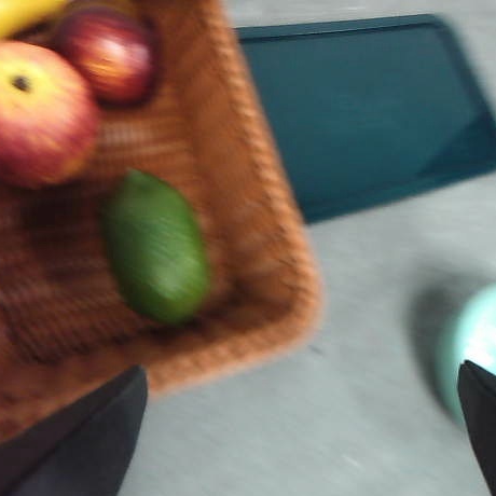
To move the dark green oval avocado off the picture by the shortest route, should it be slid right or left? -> Left
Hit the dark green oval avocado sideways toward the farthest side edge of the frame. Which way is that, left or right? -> Right
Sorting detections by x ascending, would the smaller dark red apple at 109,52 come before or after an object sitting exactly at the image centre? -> Before
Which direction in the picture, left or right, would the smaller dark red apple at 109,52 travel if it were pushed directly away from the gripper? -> Left
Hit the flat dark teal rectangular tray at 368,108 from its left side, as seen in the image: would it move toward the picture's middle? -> No
